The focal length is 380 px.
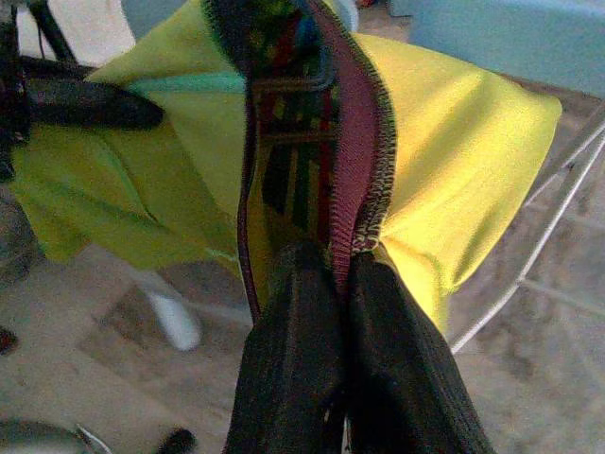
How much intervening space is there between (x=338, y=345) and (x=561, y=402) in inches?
34.71

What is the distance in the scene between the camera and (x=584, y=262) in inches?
35.66

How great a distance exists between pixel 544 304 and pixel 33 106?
96.7cm

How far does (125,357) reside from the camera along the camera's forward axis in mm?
860

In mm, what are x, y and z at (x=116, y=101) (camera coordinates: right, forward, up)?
(-104, 213, 67)

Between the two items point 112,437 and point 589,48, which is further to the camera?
point 112,437

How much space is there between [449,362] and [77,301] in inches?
42.49

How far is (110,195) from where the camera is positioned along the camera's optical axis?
258 mm

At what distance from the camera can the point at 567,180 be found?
0.633 meters

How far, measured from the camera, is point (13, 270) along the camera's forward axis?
1027mm

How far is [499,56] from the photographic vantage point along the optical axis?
22.0cm

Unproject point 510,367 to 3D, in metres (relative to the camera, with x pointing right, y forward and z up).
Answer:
(0.418, 0.771, -0.293)

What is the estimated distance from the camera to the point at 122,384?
82.4 cm

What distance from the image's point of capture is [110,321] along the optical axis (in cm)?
91.4

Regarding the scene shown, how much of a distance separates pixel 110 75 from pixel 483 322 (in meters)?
0.758

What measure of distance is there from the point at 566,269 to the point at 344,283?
3.380ft

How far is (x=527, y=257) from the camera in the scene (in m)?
0.706

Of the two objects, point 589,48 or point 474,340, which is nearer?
point 589,48

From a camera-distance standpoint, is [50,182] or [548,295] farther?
[548,295]

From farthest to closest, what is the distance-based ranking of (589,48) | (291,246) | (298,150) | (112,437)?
(112,437) > (589,48) > (298,150) > (291,246)

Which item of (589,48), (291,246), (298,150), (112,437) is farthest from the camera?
(112,437)

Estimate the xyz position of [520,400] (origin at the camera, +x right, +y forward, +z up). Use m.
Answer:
(0.416, 0.732, -0.342)
